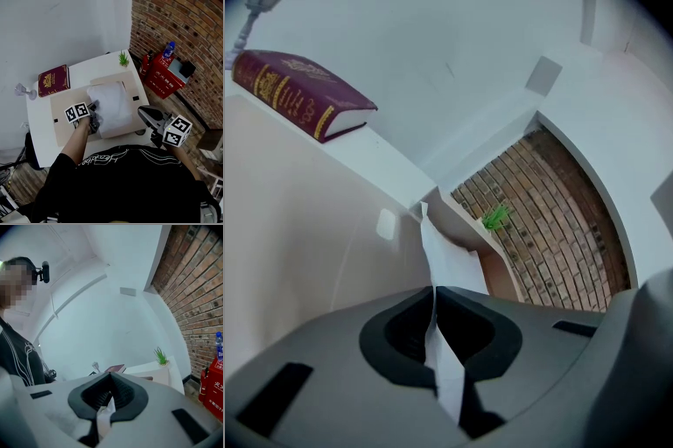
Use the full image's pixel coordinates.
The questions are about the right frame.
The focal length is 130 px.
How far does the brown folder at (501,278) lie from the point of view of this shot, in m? approx. 0.222 m
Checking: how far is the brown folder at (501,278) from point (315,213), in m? approx. 0.266 m
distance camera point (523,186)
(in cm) approx. 74.1 cm
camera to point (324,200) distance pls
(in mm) approx. 78 mm
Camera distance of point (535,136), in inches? approx. 27.0 in
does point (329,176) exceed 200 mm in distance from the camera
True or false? false
